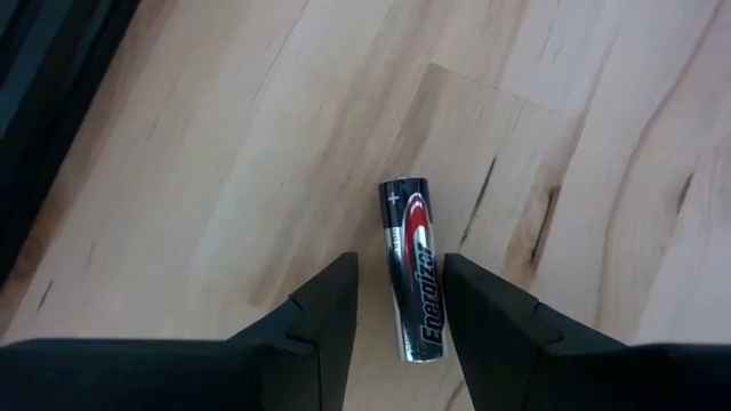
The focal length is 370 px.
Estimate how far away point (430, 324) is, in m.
0.099
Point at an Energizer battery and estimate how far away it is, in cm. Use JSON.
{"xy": [412, 268], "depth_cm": 9.9}
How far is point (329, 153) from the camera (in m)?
0.114
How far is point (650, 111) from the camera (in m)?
0.112
